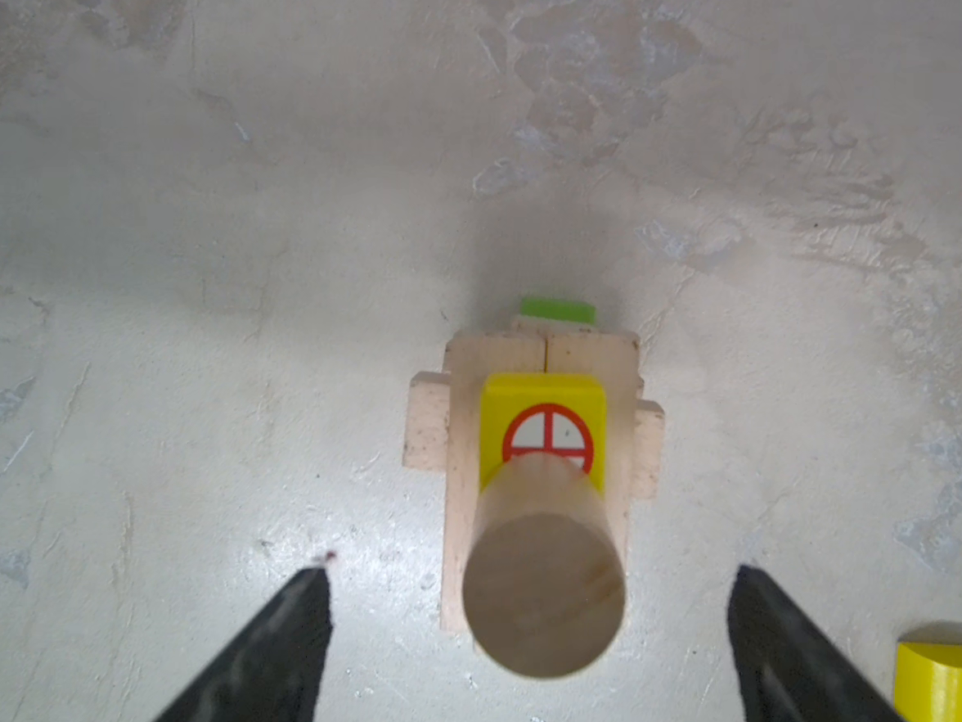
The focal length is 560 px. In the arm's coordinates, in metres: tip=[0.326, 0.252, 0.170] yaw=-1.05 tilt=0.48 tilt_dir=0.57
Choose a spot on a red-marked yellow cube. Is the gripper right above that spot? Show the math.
Red-marked yellow cube: at (545, 423)
Going straight down, the gripper lands at: (525, 602)
Gap right in the image: about 0.003 m
Gap up in the image: about 0.024 m
Image right, in the arm's axes = (cos(yaw), sin(yaw)) = (cos(-1.05), sin(-1.05)) = (0.498, -0.867)
Image up, in the arm's axes = (-sin(yaw), cos(yaw)) = (0.867, 0.498)
Move = gap right * image right + gap up * image up = 0.003 * (0.498, -0.867) + 0.024 * (0.867, 0.498) = (0.022, 0.009) m
Goal = tip + move = (0.326, 0.252) + (0.022, 0.009) = (0.348, 0.261) m
Distance to move = sqrt(0.022^2 + 0.009^2) = 0.024 m
Lined up (within 0.02 m)? 0.024 >= 0.02, so no
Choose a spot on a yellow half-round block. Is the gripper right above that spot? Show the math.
Yellow half-round block: at (939, 692)
Going straight down, the gripper lands at: (525, 602)
Gap right in the image: about 0.172 m
Gap up in the image: about -0.107 m
Image right, in the arm's axes = (cos(yaw), sin(yaw)) = (cos(-1.05), sin(-1.05)) = (0.498, -0.867)
Image up, in the arm's axes = (-sin(yaw), cos(yaw)) = (0.867, 0.498)
Move = gap right * image right + gap up * image up = 0.172 * (0.498, -0.867) + (-0.107) * (0.867, 0.498) = (-0.007, -0.202) m
Goal = tip + move = (0.326, 0.252) + (-0.007, -0.202) = (0.319, 0.050) m
Distance to move = sqrt((-0.007)^2 + (-0.202)^2) = 0.202 m
Lined up (within 0.02 m)? 0.202 >= 0.02, so no
